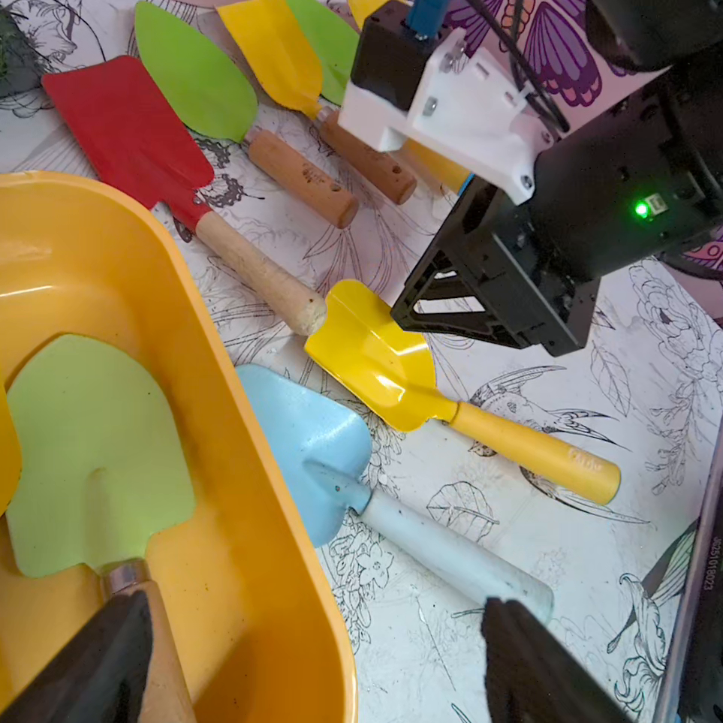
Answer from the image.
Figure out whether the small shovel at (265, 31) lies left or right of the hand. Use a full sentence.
For alignment with the small shovel at (265, 31), the direction of travel is left.
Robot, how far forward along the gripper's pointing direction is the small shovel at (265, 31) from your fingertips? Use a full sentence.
For the fingertips to be even with the small shovel at (265, 31), the arm must advance 36 cm.
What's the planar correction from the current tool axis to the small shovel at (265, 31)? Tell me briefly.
Shift 4 cm left and 11 cm up.
